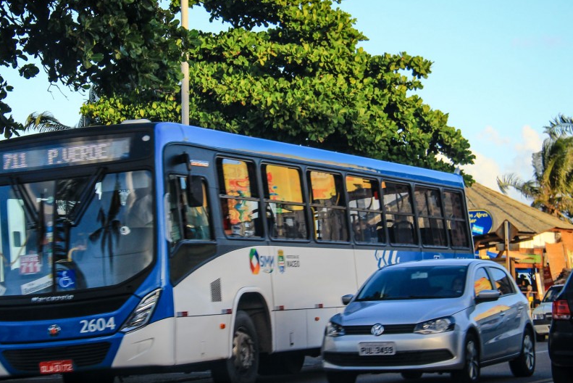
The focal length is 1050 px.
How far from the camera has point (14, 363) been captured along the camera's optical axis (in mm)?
11906

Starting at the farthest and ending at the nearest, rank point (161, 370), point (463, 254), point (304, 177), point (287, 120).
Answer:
point (287, 120), point (463, 254), point (304, 177), point (161, 370)

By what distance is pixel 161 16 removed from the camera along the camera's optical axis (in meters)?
15.0

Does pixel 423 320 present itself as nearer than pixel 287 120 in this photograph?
Yes

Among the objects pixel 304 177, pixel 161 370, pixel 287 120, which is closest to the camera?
pixel 161 370

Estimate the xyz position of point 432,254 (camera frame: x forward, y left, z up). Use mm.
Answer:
(19570, -2703, -1157)

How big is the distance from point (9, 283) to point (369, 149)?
1865cm

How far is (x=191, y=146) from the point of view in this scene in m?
12.9

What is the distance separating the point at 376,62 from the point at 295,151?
54.7ft

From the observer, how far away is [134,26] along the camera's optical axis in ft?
47.3

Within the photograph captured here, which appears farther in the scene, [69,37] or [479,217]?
[479,217]

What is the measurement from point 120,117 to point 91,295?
1938 centimetres

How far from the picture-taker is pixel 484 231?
104ft

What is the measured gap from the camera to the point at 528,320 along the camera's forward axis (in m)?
15.3

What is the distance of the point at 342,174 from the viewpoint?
16682 millimetres

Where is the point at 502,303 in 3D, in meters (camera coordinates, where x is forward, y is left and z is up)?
(14.39, -2.93, -1.52)

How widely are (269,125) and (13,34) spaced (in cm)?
1424

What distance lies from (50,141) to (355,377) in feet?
15.5

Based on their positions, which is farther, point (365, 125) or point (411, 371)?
point (365, 125)

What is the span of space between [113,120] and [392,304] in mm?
18672

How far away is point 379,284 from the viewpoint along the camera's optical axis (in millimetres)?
14008

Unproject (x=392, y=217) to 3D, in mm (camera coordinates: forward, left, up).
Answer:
(18213, -1820, -442)

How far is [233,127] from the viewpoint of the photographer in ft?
96.5
